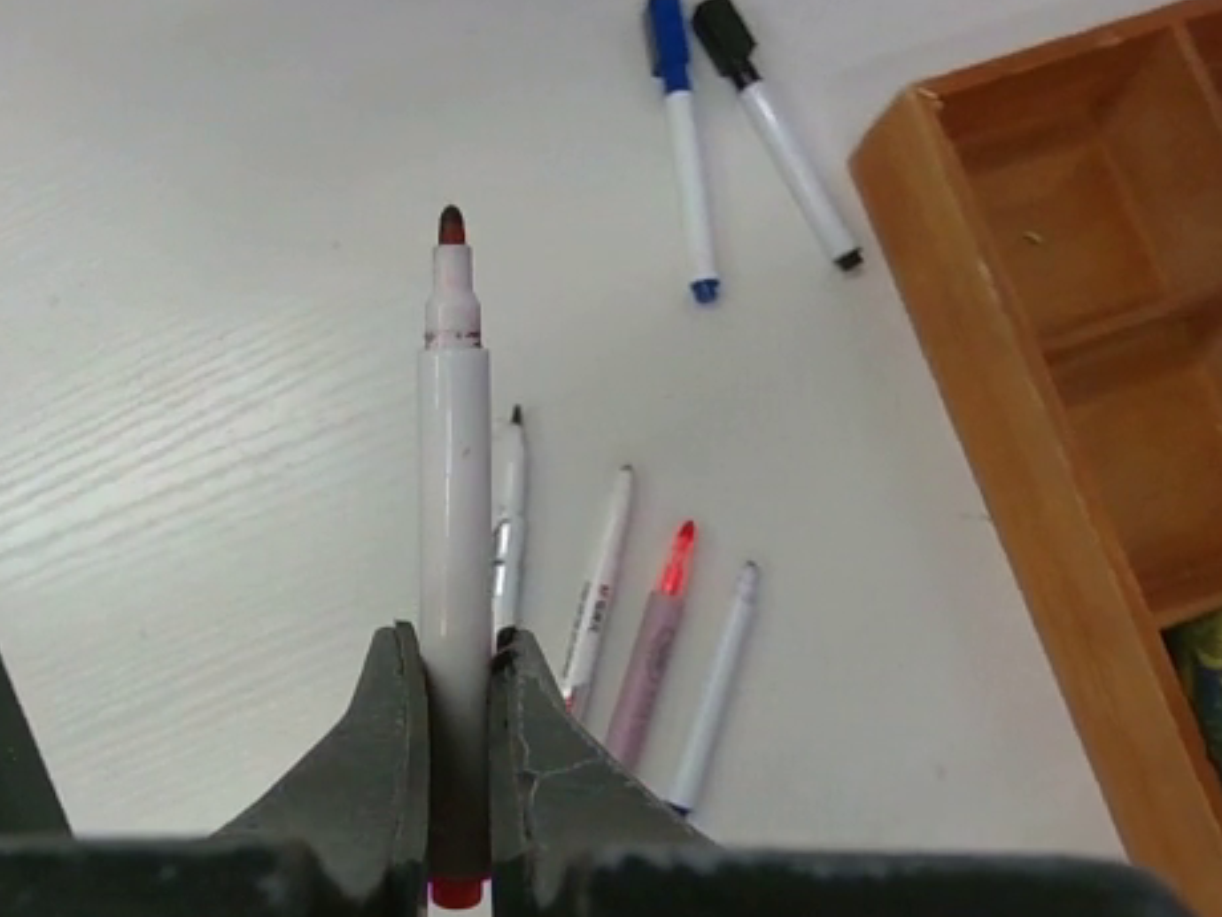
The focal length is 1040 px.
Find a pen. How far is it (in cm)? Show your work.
Location: (721, 27)
Edge pixels: (704, 0), (858, 264)
Span in pixels = sqrt((858 - 704)**2 + (264 - 0)**2) = 306 px
Actual span ~ 10.3 cm
Depth = focal length * actual span / span in pixels = 1040 * 10.3 / 306 = 35.0 cm
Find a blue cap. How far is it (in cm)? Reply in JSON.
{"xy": [668, 33], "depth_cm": 34.5}
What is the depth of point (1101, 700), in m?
0.31
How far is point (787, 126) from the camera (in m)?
0.35
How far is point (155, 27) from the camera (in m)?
0.35
